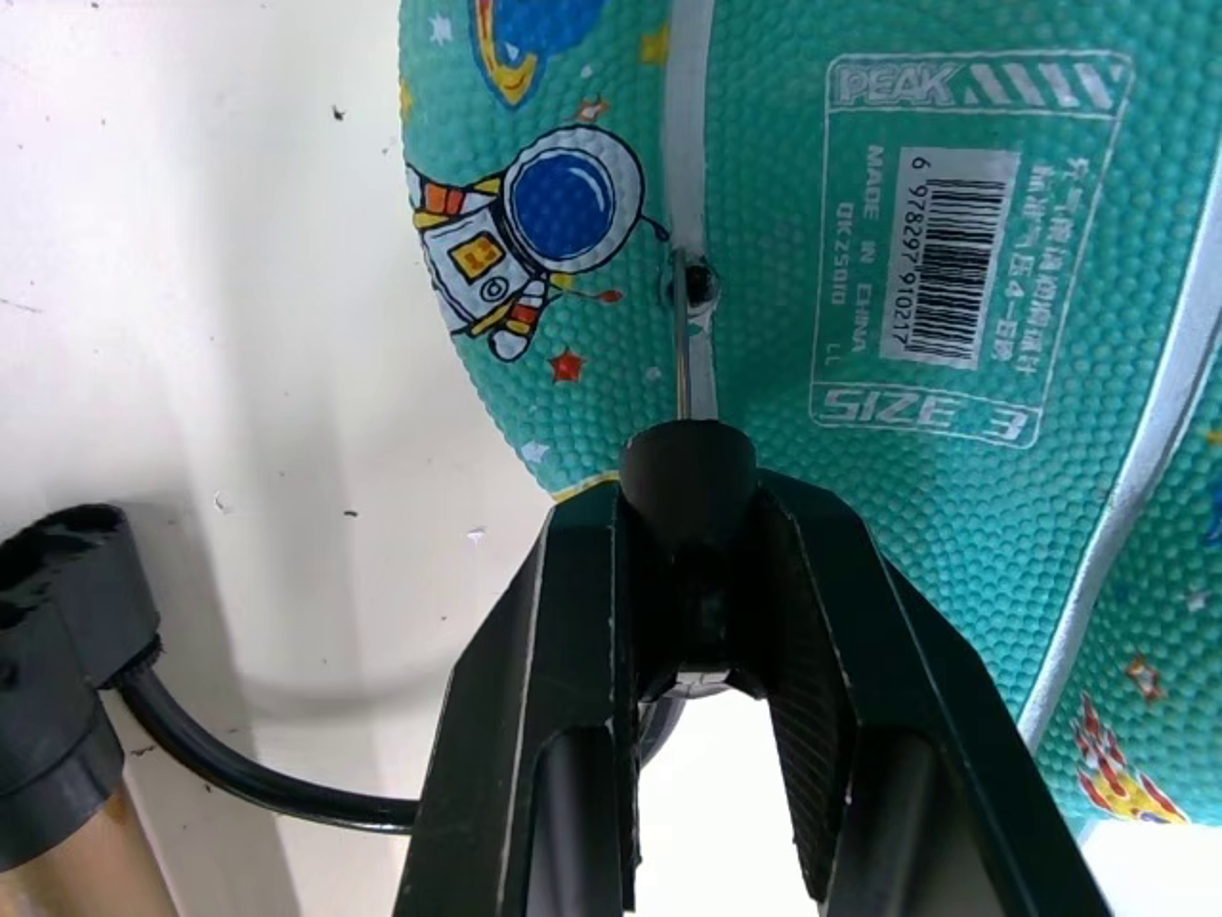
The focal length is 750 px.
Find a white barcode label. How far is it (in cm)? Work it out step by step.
Position in the image: (951, 191)
Endpoints: (930, 364), (960, 150)
Span in pixels = sqrt((960 - 930)**2 + (364 - 150)**2) = 216 px
True span ~ 2.7 cm
Depth = focal length * true span / span in pixels = 750 * 2.7 / 216 = 9.4 cm
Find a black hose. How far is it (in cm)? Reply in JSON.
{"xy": [188, 744], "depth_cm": 15.4}
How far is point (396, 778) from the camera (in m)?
0.191
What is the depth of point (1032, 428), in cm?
9.9
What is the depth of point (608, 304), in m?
0.102
